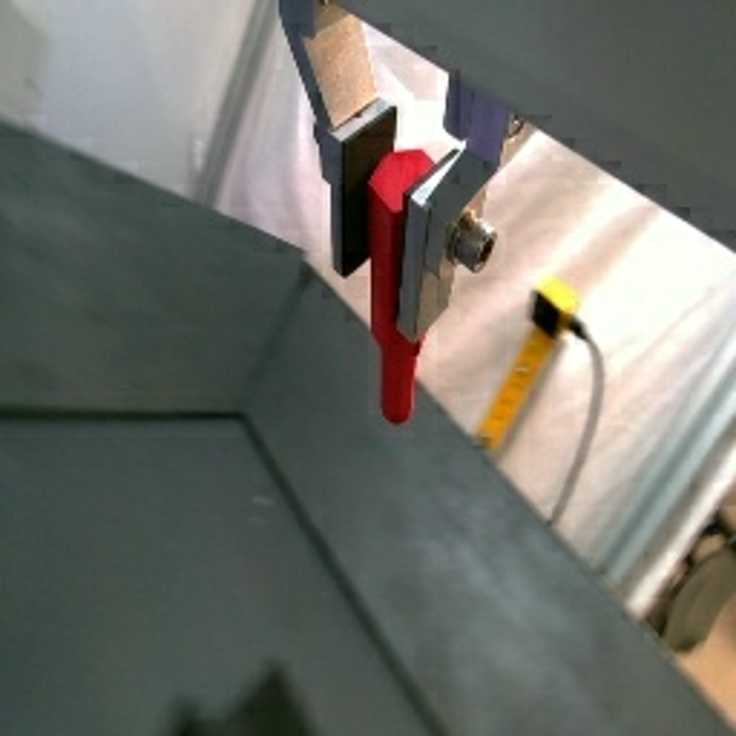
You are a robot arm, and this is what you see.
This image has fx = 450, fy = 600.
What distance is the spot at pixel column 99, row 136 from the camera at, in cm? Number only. 67.2
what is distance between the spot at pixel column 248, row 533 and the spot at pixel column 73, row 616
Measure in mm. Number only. 177
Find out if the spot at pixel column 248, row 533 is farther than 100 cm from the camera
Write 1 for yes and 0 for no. 0
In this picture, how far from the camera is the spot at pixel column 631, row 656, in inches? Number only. 16.6
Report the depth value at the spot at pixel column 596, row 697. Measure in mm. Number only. 411
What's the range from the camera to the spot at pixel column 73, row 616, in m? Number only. 0.316
